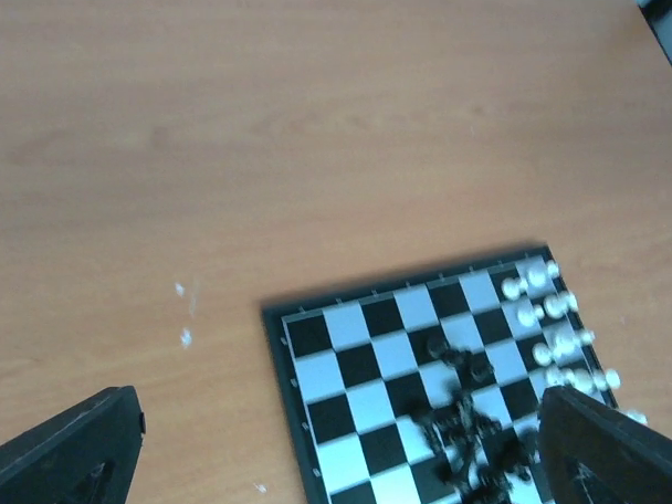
Could you check which is nearer to the camera, the point at 464,58 or the point at 567,415?
Answer: The point at 567,415.
the point at 650,452 vs the point at 264,291, which is further away
Answer: The point at 264,291.
between the point at 60,295 and the point at 549,217 which is further from camera
Answer: The point at 549,217.
Could you work out the distance between the point at 264,291 and the point at 261,224? A rough figure will do.
Answer: About 60 mm.
How far is it from the point at 549,217 over to the point at 60,295? A rough figure will do.
Answer: About 457 mm.
